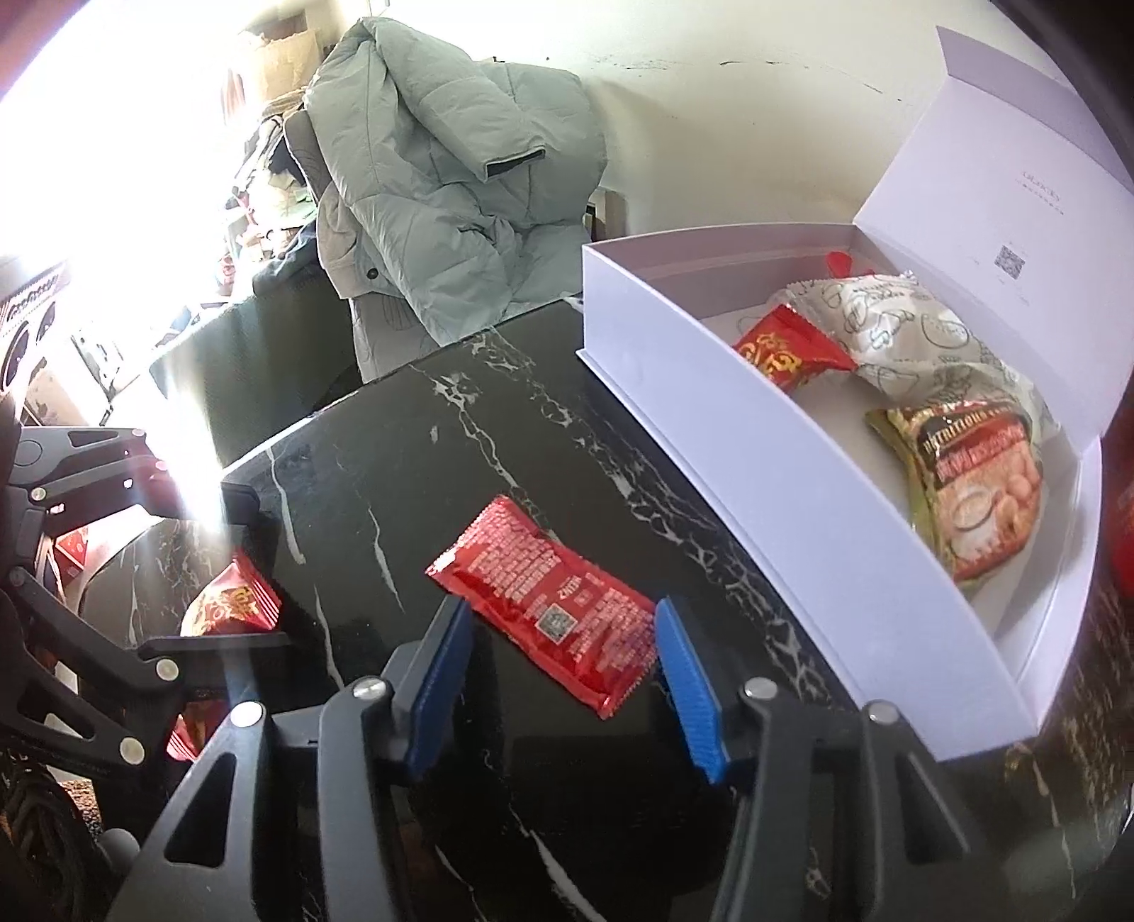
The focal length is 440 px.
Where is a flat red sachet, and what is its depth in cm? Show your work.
Pixel: (546, 602)
Endpoints: (517, 646), (588, 561)
Size in pixels = sqrt((588 - 517)^2 + (646 - 561)^2) = 111 px
True size: about 3.4 cm
Depth = focal length * true size / size in pixels = 440 * 3.4 / 111 = 13.5 cm
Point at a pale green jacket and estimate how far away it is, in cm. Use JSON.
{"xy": [454, 178], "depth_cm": 53.0}
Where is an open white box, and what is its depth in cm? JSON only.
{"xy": [779, 469], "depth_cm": 11.2}
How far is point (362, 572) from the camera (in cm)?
14.3
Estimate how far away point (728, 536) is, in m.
0.14
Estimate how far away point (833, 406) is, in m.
0.18
